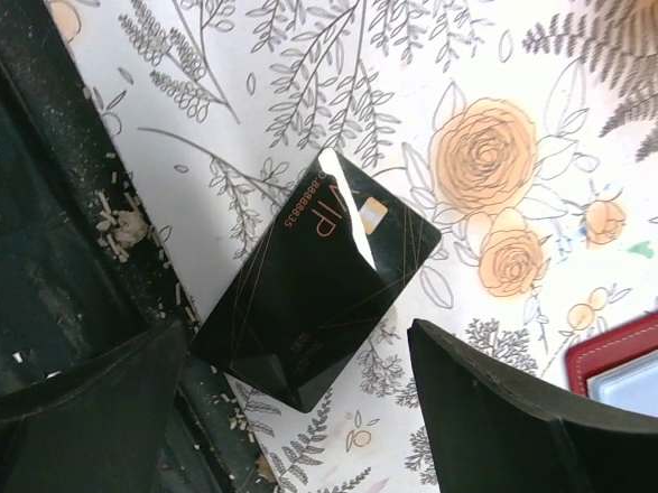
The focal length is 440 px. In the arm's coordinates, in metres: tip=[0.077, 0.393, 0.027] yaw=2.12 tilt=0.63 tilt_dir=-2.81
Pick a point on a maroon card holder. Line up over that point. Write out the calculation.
Maroon card holder: pixel (624, 344)
Spot straight below the gripper: (291, 322)
Error right in the picture ≈ 0.139 m
Error up in the picture ≈ -0.017 m
Picture right, in the arm's axes = (cos(yaw), sin(yaw)) = (cos(2.12), sin(2.12)) = (-0.522, 0.853)
Picture up, in the arm's axes = (-sin(yaw), cos(yaw)) = (-0.853, -0.522)
Move = error right * picture right + error up * picture up = 0.139 * (-0.522, 0.853) + (-0.017) * (-0.853, -0.522) = (-0.058, 0.127) m
Target = tip + move = (0.077, 0.393) + (-0.058, 0.127) = (0.019, 0.520) m
Length of the move = sqrt((-0.058)^2 + 0.127^2) = 0.140 m
Lined up already (within 0.02 m)? 0.140 >= 0.02, so no
